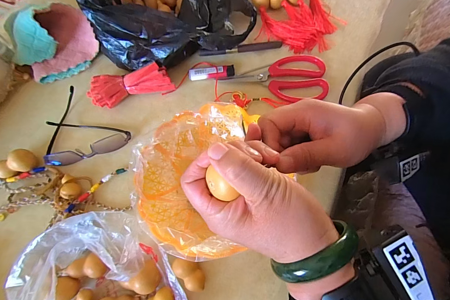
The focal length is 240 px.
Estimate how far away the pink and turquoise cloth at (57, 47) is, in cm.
41.8
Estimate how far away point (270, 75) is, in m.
0.417
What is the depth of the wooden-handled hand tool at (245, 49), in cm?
44.6
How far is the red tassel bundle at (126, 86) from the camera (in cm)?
41.1
